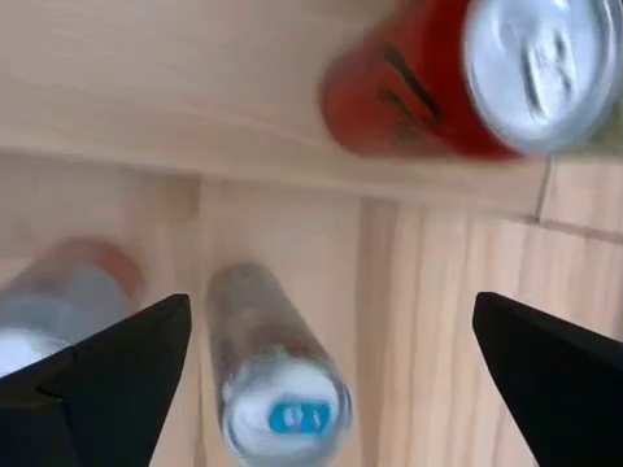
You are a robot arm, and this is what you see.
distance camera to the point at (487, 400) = 14.3 in
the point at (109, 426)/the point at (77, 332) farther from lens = the point at (77, 332)
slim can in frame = yep
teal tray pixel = no teal tray in view
